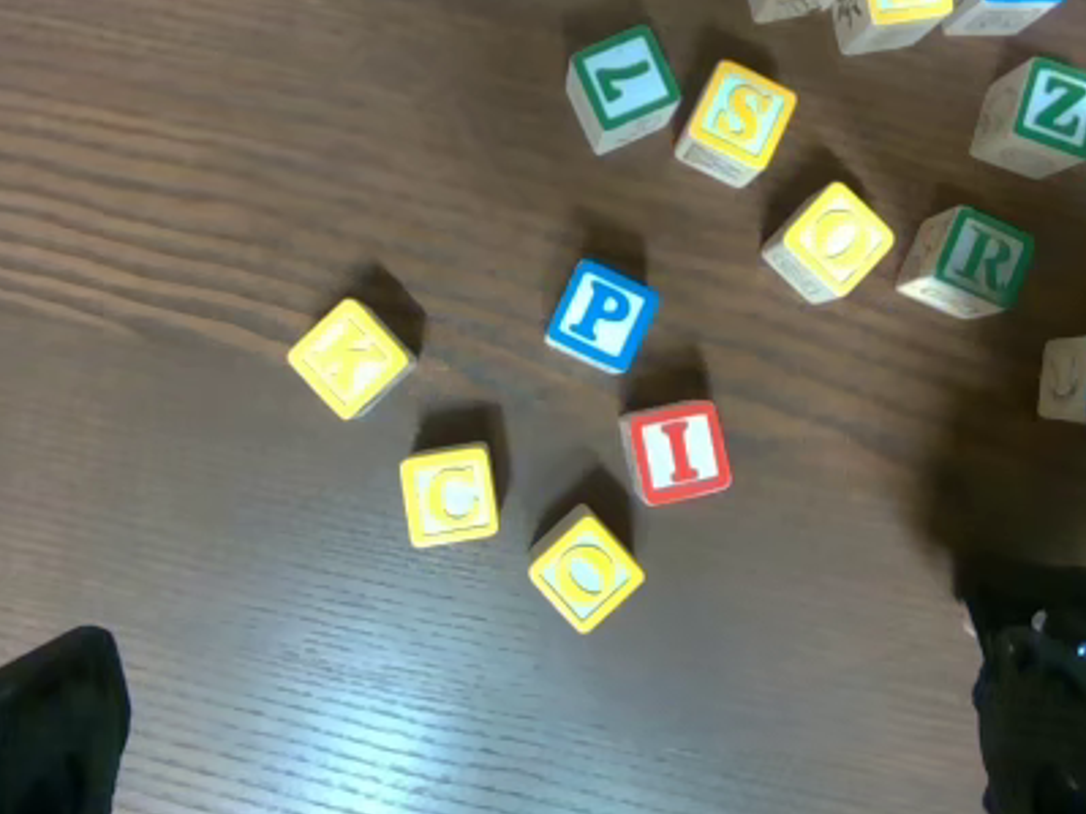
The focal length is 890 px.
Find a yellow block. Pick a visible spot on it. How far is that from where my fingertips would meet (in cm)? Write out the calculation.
Where the fingertips would meet: at (535, 681), depth ≈ 9.5 cm
Yellow block: at (445, 477), depth ≈ 29.6 cm
Ahead = object depth - fingertip depth = 29.6 - 9.5 = 20.1 cm
Right of the fingertips ≈ -3.2 cm
Down from the fingertips ≈ 0.3 cm
Straight-line distance = √(ahead² + right² + down²) = √(20.1² + (-3.2)² + 0.3²) = 20.4 cm
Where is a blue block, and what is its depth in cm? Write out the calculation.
Position in the image: (608, 308)
Edges: (583, 361), (622, 277)
Size in pixels = √((622 - 583)² + (361 - 277)²) = 93 px
Real size ≈ 3.1 cm
Depth = focal length · real size / size in pixels = 890 · 3.1 / 93 = 29.7 cm
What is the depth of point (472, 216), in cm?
32.9
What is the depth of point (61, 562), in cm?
32.1
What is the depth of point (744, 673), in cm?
32.8
